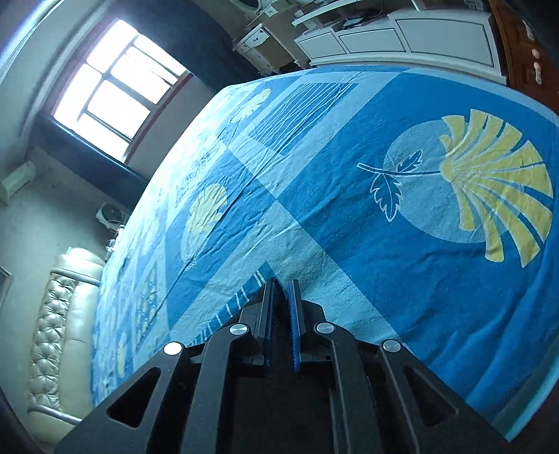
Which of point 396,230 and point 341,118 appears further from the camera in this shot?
point 341,118

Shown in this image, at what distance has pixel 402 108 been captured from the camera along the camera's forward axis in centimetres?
15.0

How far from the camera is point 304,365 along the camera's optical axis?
64 mm

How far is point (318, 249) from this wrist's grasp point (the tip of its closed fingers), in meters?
0.040

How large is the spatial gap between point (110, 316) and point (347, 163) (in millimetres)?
1039

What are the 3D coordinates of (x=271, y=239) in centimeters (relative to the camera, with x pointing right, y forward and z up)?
(-0.9, 18.8, -0.5)

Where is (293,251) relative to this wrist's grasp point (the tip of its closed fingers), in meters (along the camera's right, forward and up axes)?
(0.007, 0.035, 0.023)

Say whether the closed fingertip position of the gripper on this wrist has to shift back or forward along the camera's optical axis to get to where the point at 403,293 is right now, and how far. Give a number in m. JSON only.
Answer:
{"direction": "back", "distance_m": 0.031}

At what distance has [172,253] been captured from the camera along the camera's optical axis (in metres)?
0.361

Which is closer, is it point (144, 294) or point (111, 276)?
point (144, 294)

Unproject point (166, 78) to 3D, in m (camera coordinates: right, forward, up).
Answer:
(-1.582, 2.009, 2.117)

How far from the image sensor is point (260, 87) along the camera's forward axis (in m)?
0.528

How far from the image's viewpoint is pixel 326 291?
0.131m

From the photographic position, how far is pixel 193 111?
7.701ft

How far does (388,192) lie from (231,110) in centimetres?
64.8

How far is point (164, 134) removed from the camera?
92.68 inches

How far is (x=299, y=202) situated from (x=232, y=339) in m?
0.135

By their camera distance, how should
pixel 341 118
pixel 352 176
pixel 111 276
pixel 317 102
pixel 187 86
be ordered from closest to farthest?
pixel 352 176 → pixel 341 118 → pixel 317 102 → pixel 111 276 → pixel 187 86

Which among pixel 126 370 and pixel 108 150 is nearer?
pixel 126 370

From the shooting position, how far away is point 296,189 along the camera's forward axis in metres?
0.197

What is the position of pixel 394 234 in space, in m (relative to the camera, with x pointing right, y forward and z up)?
(0.067, 0.116, -0.001)

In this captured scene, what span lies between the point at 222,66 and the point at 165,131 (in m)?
1.147

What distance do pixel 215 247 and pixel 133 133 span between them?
3.167 meters

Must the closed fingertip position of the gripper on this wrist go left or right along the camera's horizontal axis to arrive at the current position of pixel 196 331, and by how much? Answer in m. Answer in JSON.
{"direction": "left", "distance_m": 0.101}

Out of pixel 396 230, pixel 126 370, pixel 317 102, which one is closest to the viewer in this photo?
pixel 396 230

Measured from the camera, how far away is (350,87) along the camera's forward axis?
0.730 feet

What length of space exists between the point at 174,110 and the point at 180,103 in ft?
0.369
